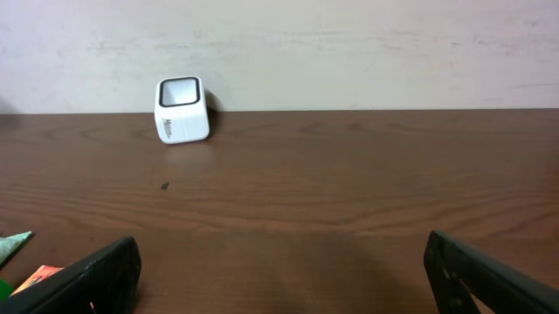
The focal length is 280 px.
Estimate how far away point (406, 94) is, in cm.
55.6
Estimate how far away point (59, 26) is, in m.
0.554
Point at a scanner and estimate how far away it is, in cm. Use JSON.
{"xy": [182, 110], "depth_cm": 47.4}
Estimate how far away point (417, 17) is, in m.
0.482
